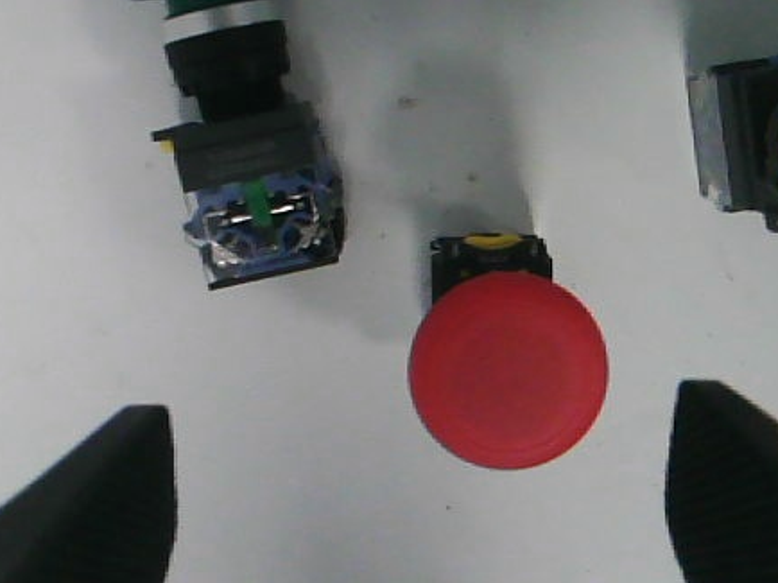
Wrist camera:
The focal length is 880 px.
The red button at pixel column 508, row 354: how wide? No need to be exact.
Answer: about 4 cm
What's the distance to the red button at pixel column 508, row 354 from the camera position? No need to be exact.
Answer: about 17 cm
